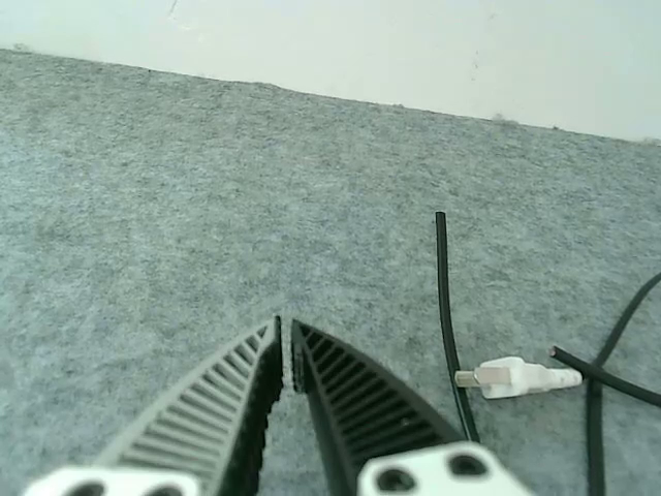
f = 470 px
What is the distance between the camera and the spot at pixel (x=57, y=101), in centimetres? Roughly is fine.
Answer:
33 centimeters
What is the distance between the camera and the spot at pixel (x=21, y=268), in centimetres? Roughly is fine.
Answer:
22 centimeters
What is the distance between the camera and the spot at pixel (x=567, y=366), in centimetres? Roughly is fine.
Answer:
21 centimeters
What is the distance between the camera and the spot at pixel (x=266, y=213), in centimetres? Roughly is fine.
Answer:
26 centimeters
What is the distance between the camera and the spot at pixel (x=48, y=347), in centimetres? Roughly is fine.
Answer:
19 centimeters
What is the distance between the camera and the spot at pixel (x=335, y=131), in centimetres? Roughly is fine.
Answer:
34 centimeters
